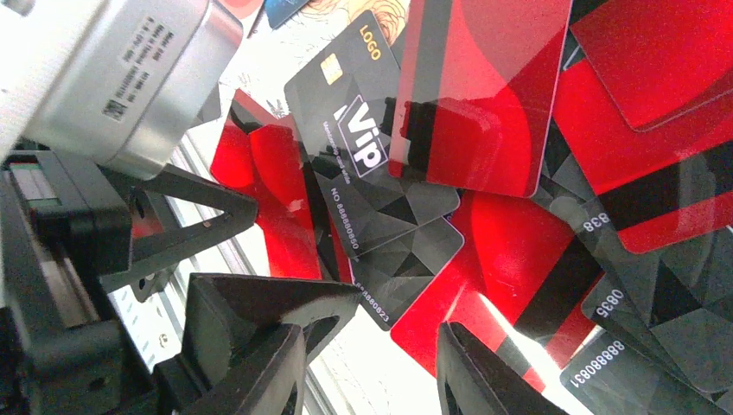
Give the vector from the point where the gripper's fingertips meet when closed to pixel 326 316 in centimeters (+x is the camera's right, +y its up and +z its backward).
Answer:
(-1.7, -0.5, -4.2)

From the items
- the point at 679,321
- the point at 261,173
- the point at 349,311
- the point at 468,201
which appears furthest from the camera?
the point at 261,173

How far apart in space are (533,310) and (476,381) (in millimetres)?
64

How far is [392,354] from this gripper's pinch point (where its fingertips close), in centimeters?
6.2

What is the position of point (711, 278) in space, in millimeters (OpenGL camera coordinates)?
(85, -17, -91)

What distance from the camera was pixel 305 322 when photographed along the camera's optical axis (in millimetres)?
119

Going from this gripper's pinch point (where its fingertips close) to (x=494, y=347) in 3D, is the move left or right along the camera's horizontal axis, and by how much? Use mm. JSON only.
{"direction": "right", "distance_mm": 41}

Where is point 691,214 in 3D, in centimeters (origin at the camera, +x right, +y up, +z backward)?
(8.1, -0.1, -9.2)

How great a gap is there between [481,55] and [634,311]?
0.289ft

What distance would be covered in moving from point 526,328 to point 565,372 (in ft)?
0.054

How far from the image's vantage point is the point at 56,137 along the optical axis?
0.076 m

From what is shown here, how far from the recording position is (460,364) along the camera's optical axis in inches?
2.95

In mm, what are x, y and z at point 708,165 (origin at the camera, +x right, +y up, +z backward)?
(83, 11, -90)

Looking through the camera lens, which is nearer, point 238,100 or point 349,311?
point 349,311

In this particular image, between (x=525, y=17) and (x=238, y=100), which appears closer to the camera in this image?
(x=525, y=17)

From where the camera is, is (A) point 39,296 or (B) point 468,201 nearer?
(A) point 39,296

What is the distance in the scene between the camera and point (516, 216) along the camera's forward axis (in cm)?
11.8

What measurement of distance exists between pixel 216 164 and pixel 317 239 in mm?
85

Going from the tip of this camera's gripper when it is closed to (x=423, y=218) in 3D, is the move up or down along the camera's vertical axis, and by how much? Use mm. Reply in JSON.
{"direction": "up", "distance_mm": 31}

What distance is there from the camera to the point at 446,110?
128 millimetres

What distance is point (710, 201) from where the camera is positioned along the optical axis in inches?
3.54

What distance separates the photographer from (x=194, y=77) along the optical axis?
0.088m

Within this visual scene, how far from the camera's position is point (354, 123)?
0.503 feet

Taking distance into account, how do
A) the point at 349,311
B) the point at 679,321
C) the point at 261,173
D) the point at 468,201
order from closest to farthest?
the point at 679,321
the point at 468,201
the point at 349,311
the point at 261,173

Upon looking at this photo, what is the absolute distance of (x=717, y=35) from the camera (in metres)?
0.088

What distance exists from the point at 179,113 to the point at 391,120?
0.252ft
